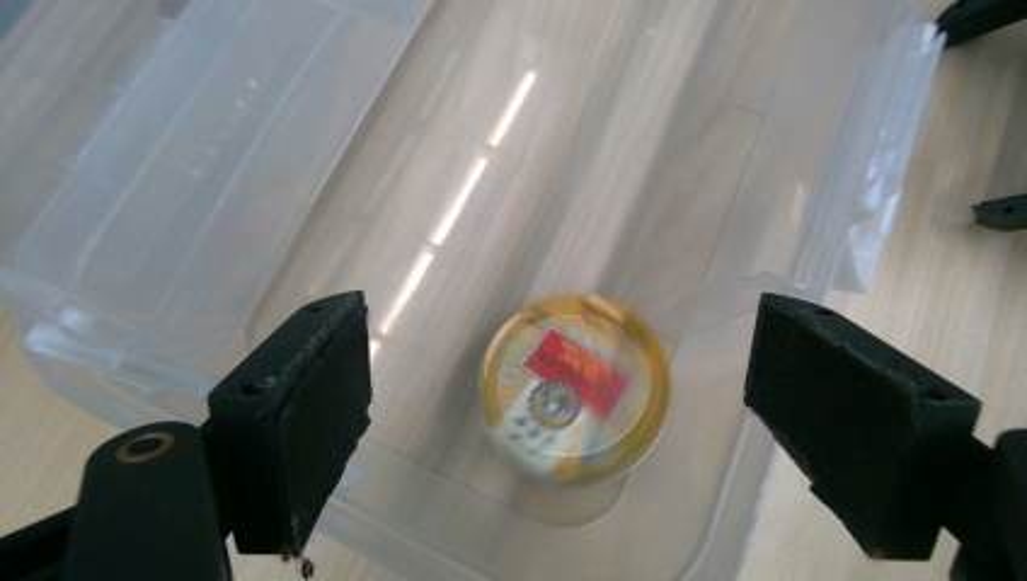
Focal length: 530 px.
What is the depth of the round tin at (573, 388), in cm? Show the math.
Actual size ≈ 7.1 cm
Edge pixels: (480, 388), (667, 388)
Size in the image = 667 - 480 = 187 px
Depth = focal length × actual size / size in the image = 530 × 7.1 / 187 = 20.1 cm
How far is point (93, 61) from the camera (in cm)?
26.8
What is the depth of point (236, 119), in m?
0.26
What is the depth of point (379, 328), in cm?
23.4
